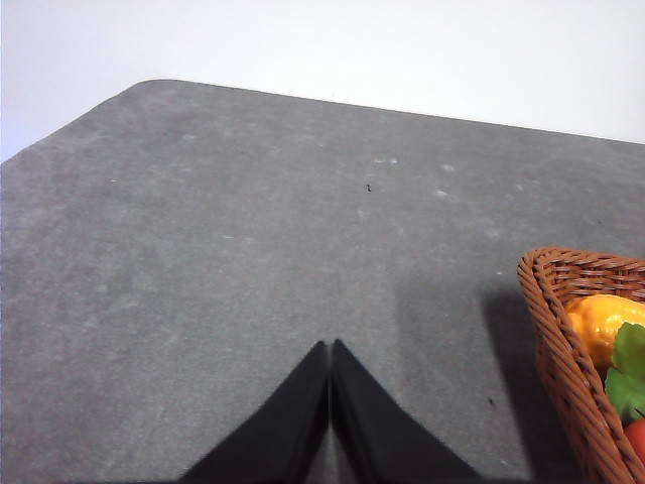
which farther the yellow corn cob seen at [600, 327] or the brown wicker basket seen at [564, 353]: the yellow corn cob
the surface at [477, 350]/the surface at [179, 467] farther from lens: the surface at [477, 350]
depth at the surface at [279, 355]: 0.280 m
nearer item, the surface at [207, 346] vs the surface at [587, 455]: the surface at [587, 455]
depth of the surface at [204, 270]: 0.340 m
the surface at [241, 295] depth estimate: 0.322 m
